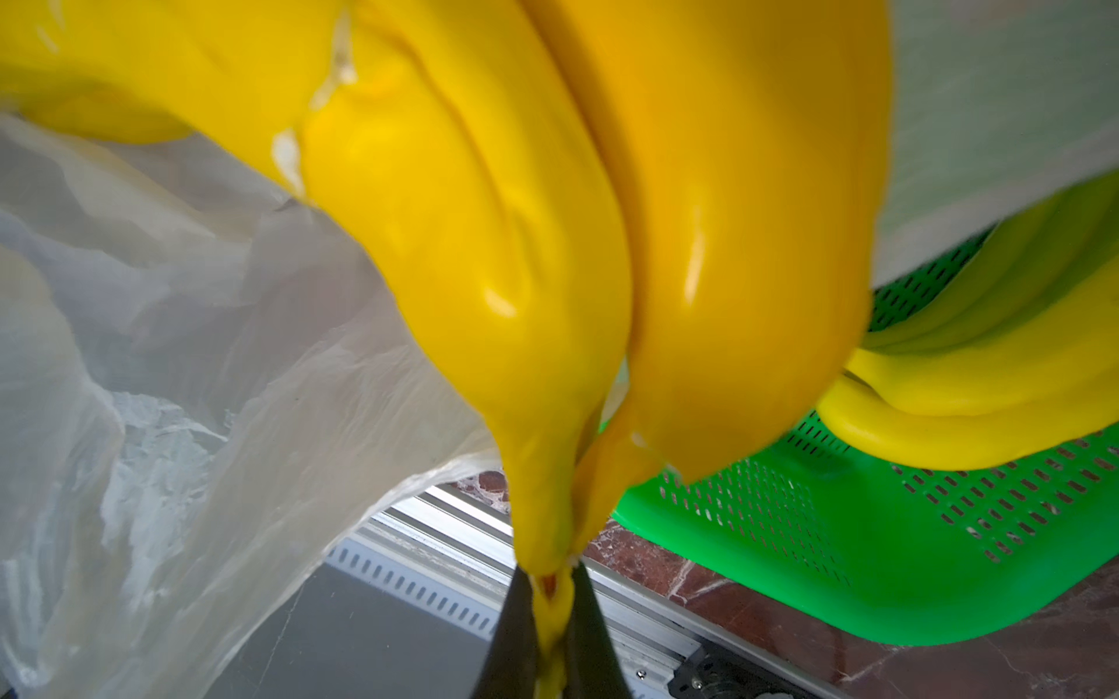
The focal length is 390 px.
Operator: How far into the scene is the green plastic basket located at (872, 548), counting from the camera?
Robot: It's roughly 245 mm from the lens.
